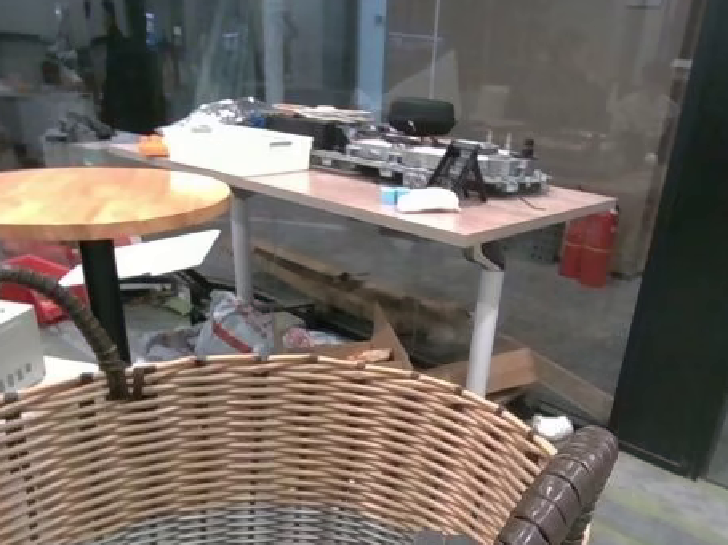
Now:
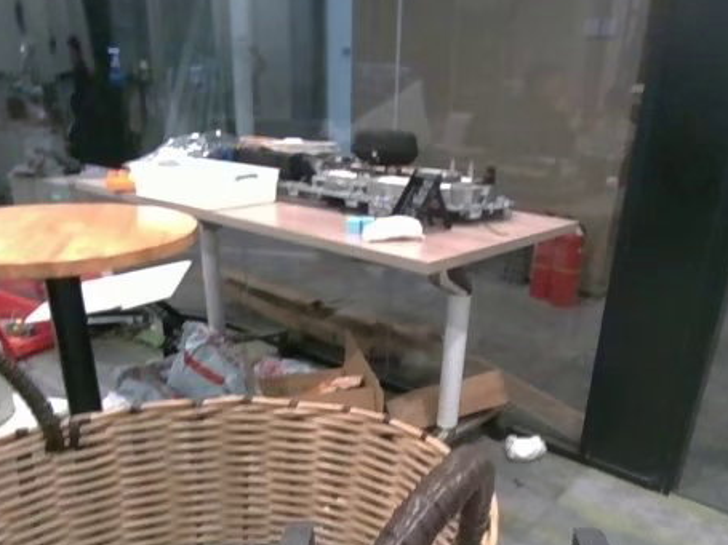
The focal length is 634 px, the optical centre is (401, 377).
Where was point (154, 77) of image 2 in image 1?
[187, 43]
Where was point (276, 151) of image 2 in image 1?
[309, 118]
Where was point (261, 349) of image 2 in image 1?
[288, 320]
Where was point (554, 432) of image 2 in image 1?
[581, 412]
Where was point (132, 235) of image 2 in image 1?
[165, 200]
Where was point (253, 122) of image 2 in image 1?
[283, 90]
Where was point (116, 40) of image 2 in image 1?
[150, 5]
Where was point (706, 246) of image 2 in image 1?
out of view
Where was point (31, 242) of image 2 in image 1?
[66, 204]
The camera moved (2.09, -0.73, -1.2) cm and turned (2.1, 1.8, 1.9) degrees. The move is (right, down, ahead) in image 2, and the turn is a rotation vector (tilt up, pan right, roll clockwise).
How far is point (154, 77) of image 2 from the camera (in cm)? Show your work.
In image 1: (187, 43)
Lens distortion: small
Without the rotation = (187, 43) rotated by (-2.1, -1.8, -1.9) degrees = (158, 76)
Parallax in x = 158 − 154 = 4 px, too small to triangulate
Depth by eye ≈ 282.5 cm
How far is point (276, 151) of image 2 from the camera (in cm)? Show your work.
In image 1: (309, 118)
Lens distortion: small
Without the rotation = (309, 118) rotated by (-2.1, -1.8, -1.9) degrees = (282, 147)
Parallax in x = 282 − 276 = 6 px, too small to triangulate
Depth by eye ≈ 188.8 cm
